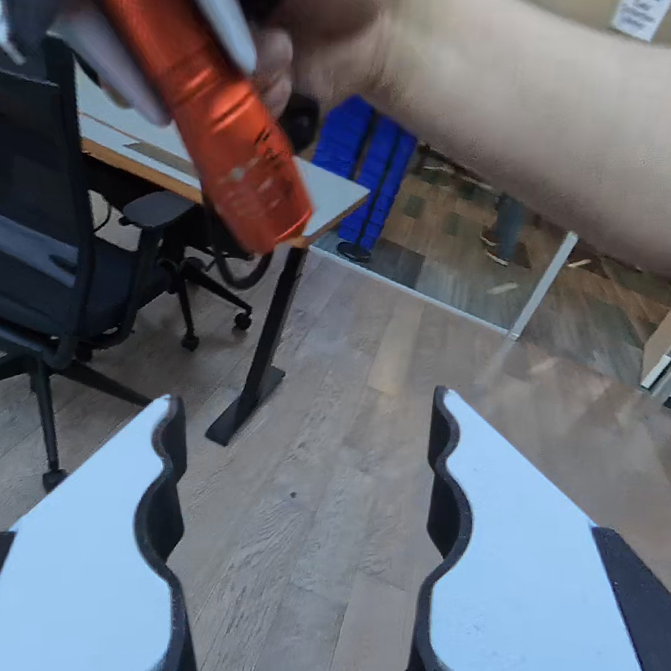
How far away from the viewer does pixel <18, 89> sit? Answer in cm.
103.7 cm
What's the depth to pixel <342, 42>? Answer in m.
0.272 m
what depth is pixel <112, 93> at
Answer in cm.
20.5 cm
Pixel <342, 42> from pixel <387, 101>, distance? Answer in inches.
1.5 in
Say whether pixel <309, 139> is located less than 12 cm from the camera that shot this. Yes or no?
No
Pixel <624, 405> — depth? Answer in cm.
342.3 cm
